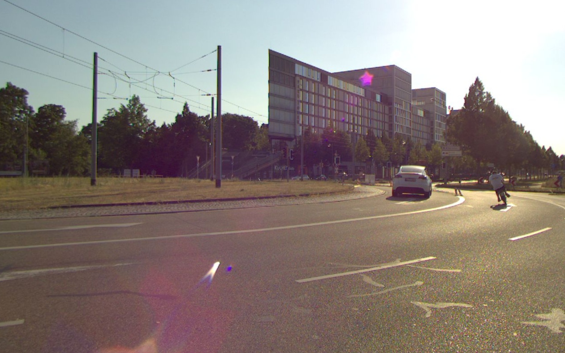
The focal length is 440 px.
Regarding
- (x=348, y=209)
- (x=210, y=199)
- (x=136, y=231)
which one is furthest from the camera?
(x=210, y=199)

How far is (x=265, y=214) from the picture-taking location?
12.5m

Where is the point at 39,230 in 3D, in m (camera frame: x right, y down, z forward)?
(-4.94, 1.05, 9.35)

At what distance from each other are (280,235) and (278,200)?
23.8ft

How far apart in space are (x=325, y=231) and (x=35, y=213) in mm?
7892

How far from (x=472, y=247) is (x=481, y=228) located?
2780mm

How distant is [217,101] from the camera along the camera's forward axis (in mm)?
28176

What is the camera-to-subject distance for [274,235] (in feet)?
30.1

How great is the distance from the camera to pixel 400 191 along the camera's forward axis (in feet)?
79.2

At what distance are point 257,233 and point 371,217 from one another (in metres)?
3.86

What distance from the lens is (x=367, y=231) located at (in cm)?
954

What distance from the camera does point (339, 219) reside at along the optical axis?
11.8 metres

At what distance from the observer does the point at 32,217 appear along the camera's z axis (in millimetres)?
11468

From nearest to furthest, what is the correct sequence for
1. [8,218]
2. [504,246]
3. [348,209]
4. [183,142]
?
[504,246] → [8,218] → [348,209] → [183,142]

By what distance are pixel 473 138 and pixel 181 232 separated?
5794 cm

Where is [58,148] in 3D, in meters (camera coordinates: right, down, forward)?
(-34.32, -4.14, 69.67)

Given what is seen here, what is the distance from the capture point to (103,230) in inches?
373

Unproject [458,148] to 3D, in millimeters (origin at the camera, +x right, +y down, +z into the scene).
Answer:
(21844, -3316, 53501)

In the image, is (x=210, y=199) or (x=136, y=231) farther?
(x=210, y=199)

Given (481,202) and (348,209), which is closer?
(348,209)

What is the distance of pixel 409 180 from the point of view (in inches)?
846

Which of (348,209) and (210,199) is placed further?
(210,199)

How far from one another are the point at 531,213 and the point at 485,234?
19.5 feet
